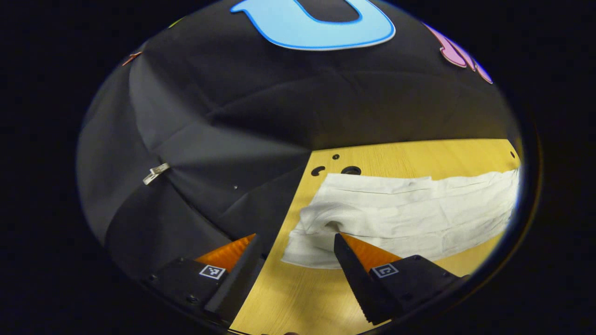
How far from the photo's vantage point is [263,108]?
0.356 m

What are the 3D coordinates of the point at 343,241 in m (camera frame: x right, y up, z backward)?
(0.045, -0.079, -0.125)

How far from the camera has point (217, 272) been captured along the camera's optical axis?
61mm

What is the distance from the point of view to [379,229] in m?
0.218

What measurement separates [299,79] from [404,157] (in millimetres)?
368

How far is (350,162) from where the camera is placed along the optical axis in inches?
16.72

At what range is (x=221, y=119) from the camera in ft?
1.269

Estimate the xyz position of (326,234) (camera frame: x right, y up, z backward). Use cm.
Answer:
(5.4, -13.6, -24.9)

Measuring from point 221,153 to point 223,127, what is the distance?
9.8 centimetres

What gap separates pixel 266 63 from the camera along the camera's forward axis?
23.5 cm

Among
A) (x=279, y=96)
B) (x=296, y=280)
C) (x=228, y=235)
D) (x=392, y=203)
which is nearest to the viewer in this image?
(x=296, y=280)

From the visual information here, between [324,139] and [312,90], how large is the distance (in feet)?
0.661

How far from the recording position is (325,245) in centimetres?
23.6

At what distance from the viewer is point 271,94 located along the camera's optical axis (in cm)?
31.3

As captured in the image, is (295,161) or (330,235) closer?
(330,235)

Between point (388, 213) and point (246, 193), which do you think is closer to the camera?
point (388, 213)

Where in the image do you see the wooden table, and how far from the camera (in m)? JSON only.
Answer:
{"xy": [419, 156], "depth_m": 0.332}

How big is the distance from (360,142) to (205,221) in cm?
63.0
